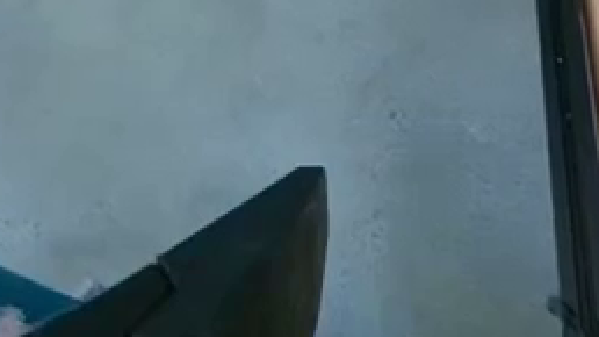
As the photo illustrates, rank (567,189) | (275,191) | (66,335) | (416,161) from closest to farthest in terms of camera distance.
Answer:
(66,335)
(275,191)
(567,189)
(416,161)

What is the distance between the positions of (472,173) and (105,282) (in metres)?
0.724

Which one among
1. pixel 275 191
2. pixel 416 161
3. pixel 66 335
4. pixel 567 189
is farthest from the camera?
pixel 416 161

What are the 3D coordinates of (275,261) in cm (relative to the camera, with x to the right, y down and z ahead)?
(-0.2, 1.0, 8.3)

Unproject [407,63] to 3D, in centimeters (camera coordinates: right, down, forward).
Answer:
(21.3, -20.4, 145.7)

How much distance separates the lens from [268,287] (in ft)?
0.267

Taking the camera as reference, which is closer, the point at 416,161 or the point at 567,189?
the point at 567,189

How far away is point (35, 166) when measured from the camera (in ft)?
5.830

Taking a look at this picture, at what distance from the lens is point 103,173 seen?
5.488 feet

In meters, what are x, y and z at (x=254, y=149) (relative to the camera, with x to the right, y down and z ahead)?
(-0.082, -0.039, 1.522)

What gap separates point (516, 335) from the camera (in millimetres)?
1135

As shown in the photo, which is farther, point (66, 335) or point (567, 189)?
point (567, 189)

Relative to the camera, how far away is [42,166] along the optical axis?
1.766 m

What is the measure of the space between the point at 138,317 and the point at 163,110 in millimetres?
1647

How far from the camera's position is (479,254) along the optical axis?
1217 millimetres

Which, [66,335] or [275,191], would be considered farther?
[275,191]

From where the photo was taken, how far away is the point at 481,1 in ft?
4.764

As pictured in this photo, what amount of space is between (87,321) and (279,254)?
0.85 inches

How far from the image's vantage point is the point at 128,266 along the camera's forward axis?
59.97 inches

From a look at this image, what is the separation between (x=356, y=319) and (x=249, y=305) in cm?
121.1

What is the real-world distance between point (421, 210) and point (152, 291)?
1.247 m

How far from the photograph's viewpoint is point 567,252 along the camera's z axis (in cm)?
29.0
